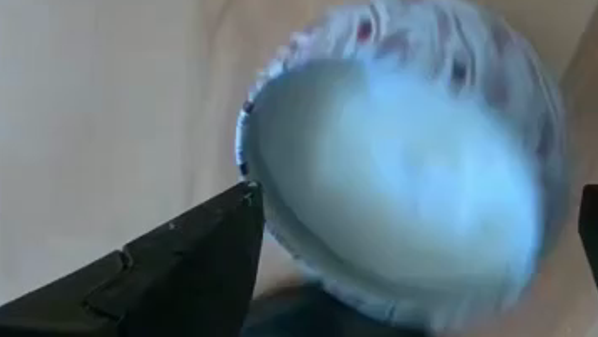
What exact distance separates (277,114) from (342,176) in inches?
0.73

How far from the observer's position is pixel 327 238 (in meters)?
0.12

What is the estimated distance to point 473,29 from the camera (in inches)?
3.55

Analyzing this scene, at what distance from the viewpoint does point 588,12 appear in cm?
11.0

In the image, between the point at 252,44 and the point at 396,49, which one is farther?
the point at 252,44

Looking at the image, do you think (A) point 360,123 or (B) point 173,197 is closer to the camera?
(A) point 360,123

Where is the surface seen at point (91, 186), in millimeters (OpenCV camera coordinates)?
(-55, 5, 155)

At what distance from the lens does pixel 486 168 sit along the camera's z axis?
9.5cm

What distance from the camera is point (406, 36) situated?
3.47 inches

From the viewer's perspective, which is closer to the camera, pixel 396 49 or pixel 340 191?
pixel 396 49

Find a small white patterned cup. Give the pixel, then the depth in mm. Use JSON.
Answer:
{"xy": [404, 153], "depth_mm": 102}

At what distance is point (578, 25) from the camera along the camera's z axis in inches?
4.41

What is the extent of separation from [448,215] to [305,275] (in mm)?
66

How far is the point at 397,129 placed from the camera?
100 millimetres

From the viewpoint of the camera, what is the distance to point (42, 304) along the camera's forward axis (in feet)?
0.22

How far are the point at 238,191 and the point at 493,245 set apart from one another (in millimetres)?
49

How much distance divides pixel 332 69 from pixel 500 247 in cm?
4.6

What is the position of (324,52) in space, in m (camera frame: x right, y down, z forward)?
(0.004, -0.020, 0.091)
